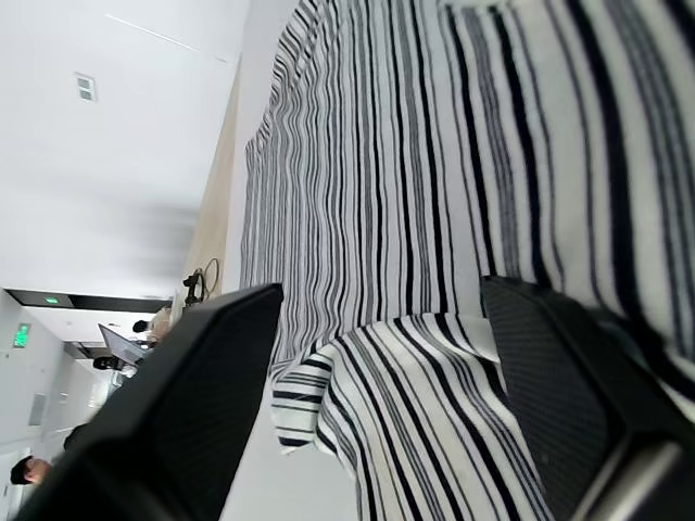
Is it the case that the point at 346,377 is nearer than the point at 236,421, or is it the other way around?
the point at 236,421

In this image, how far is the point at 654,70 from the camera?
0.081 m

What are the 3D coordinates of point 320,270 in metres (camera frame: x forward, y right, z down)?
(0.214, -0.025, -0.005)

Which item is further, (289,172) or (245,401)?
(289,172)

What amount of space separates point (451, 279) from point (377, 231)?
0.189ft

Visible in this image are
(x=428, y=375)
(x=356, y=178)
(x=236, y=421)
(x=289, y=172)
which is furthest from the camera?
(x=289, y=172)

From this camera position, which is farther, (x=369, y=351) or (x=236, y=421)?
(x=369, y=351)

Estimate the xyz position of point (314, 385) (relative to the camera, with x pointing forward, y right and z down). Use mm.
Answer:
(186, -26, 61)

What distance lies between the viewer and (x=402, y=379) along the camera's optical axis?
133mm

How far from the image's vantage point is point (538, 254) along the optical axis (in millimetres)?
99

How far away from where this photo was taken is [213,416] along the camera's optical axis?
0.208 ft

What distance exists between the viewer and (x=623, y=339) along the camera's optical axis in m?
0.079

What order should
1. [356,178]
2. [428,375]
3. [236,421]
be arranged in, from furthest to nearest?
[356,178]
[428,375]
[236,421]

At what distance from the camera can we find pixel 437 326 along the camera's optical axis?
12.1 cm

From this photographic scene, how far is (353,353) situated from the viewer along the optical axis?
164 mm

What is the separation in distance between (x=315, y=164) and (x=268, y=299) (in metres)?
0.188

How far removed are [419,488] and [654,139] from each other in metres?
0.128

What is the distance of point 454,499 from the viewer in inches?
4.27

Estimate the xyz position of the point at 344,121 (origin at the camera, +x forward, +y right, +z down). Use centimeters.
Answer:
(22.0, -1.0, -10.5)

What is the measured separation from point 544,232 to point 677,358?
0.044 metres

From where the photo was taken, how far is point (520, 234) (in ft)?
0.344

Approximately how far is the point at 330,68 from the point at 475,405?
0.844ft
